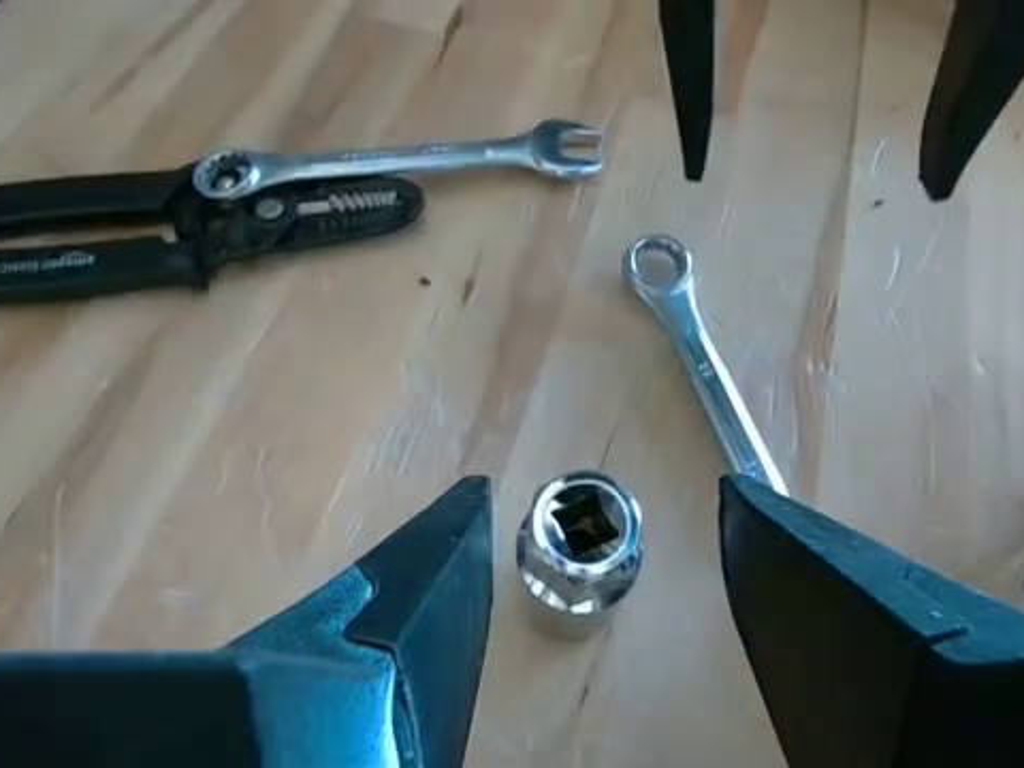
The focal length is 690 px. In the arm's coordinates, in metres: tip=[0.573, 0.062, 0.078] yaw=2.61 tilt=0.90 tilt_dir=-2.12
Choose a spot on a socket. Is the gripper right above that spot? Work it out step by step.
Socket: at (581, 547)
Where the gripper would land: (599, 555)
Error right in the image ≈ -0.004 m
Error up in the image ≈ 0.002 m
Image right, in the arm's axes = (cos(yaw), sin(yaw)) = (cos(2.61), sin(2.61)) = (-0.862, 0.507)
Image up, in the arm's axes = (-sin(yaw), cos(yaw)) = (-0.507, -0.862)
Move = error right × image right + error up × image up = -0.004 × (-0.862, 0.507) + 0.002 × (-0.507, -0.862) = (0.002, -0.004) m
Target = tip + move = (0.573, 0.062) + (0.002, -0.004) = (0.575, 0.058) m
Distance to move = √(0.002² + (-0.004)²) = 0.004 m
Lined up (within 0.02 m)? 0.004 < 0.02, so yes
